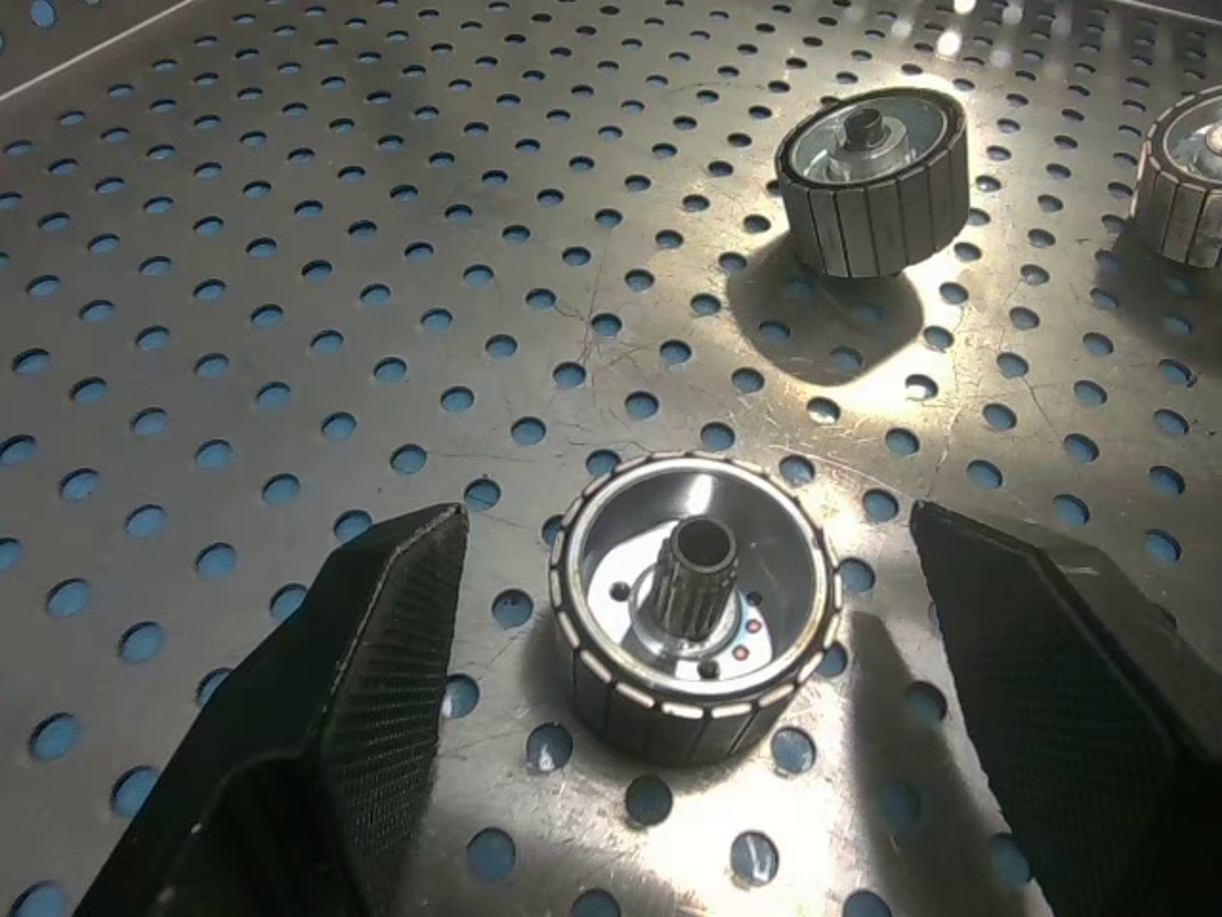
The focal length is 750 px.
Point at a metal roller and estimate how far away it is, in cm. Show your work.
Pixel: (871, 172)
Opposite edges: (781, 190), (966, 176)
Apparent size = √((966 − 781)² + (190 − 176)²) = 186 px
Real size ≈ 3.4 cm
Distance from the camera = focal length × real size ÷ apparent size = 750 × 3.4 ÷ 186 = 13.7 cm
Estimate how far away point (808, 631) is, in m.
0.087
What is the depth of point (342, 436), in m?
0.129
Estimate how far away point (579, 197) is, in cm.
16.9
